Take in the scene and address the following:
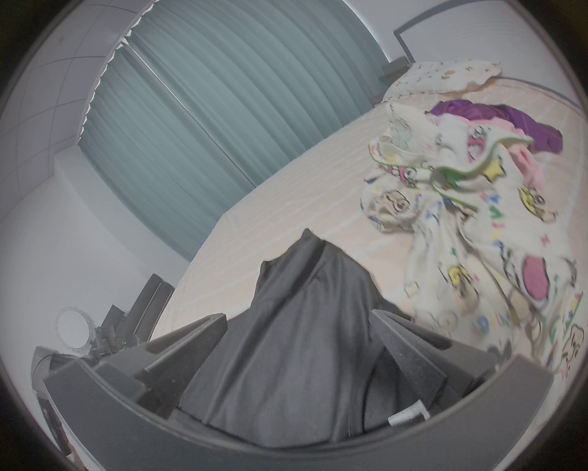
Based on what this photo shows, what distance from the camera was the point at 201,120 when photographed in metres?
1.111

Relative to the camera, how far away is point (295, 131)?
122.4cm

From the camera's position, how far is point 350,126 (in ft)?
2.575

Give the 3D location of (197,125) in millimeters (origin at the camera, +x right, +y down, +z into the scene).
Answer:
(-896, -1017, 1149)

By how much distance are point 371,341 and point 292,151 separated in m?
1.485

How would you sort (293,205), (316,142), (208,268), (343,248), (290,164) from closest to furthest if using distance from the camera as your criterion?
(343,248)
(293,205)
(208,268)
(290,164)
(316,142)

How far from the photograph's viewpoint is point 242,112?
111.0 centimetres

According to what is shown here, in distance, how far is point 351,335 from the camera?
5.23 inches

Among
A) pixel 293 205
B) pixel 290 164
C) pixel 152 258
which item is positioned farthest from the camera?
pixel 152 258

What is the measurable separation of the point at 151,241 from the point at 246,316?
2503 mm

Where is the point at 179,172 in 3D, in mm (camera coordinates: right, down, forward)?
(-1242, -686, 1419)

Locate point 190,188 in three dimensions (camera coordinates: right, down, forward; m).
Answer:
(-1.155, -0.526, 1.540)

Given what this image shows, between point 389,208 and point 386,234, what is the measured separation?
61mm

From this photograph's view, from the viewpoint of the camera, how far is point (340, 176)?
40.6cm

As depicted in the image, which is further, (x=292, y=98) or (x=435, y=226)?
(x=292, y=98)

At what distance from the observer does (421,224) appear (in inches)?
4.74

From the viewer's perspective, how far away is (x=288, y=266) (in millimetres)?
257

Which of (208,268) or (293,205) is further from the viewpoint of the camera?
(208,268)

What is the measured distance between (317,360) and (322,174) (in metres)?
0.499

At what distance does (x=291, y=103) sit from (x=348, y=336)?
1.525 meters

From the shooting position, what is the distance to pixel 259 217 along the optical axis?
592mm

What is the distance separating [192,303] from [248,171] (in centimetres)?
129.9

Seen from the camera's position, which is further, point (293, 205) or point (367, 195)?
point (293, 205)
